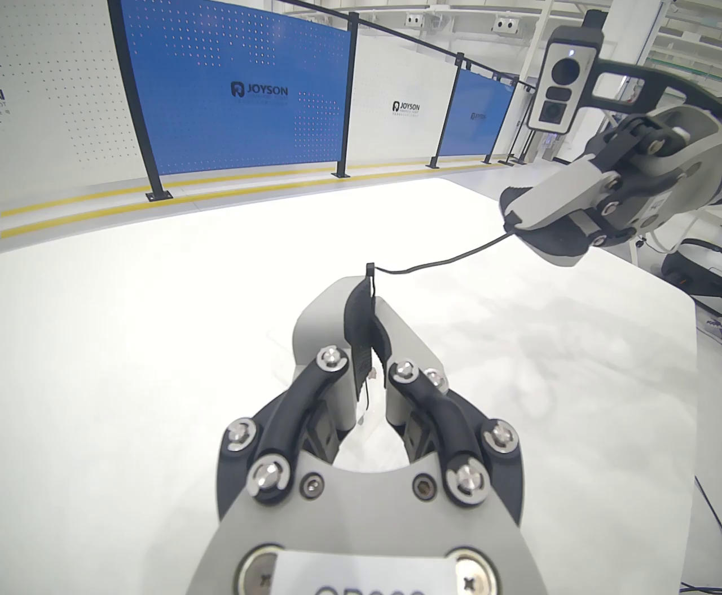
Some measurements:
Q: What distance is the table at (168, 339) from the camera at? Measure in centimeters.
A: Close to 22.1 centimeters.
Q: How far is the spot at (496, 278) from the table at (168, 339)? Measure in centimeters.
A: Approximately 37.8 centimeters.
Q: For this photo, is the spot at (145, 125) or the spot at (516, 143) closer to the camera?
A: The spot at (145, 125) is closest.
Q: Using depth, how far is the spot at (145, 125) from the spot at (387, 454)? Measure in centimeters.
A: My estimate is 220.8 centimeters.
Q: Please determine how far apart the spot at (334, 87) and the spot at (516, 143) are. Measure in centimeters.
A: ~325.4 centimeters
Q: Based on this photo, what's the distance between the spot at (277, 434) and the spot at (656, 301)? Measure in centimeters.
A: I get 55.1 centimeters.
